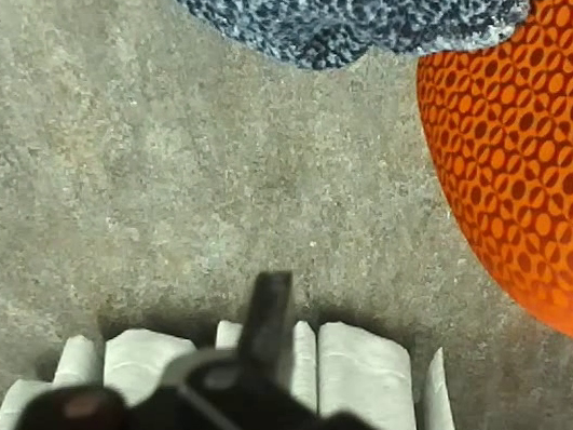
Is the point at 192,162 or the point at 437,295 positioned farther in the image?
the point at 437,295

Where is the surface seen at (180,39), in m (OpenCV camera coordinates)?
(-0.186, -0.312, 1.418)

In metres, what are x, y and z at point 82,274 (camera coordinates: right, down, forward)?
(-0.455, 0.134, 1.825)

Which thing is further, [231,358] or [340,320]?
[340,320]

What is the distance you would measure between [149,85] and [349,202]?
1.518 ft

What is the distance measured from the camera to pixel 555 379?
197.3 centimetres

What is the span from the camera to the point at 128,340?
1792 mm

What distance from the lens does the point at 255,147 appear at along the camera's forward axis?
5.120 feet

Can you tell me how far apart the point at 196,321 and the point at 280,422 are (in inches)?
72.13

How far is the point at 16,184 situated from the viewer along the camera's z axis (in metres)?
1.66

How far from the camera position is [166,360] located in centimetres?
177.0

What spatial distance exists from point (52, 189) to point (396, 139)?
71.3 cm

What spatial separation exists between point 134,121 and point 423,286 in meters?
0.73

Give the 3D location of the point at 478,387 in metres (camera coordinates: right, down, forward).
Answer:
(0.493, 0.442, 2.009)

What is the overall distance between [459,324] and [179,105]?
2.775 ft

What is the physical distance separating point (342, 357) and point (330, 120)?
53.2cm

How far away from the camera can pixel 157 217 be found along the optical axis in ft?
5.58

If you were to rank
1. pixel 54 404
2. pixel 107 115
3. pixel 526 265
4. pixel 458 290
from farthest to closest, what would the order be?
pixel 458 290, pixel 107 115, pixel 526 265, pixel 54 404

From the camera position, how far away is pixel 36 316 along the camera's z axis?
1922 millimetres

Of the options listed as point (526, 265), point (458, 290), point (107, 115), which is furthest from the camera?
point (458, 290)

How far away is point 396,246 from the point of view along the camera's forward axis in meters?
1.71

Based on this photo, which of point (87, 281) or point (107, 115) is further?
point (87, 281)

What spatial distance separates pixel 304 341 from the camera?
1.75 m
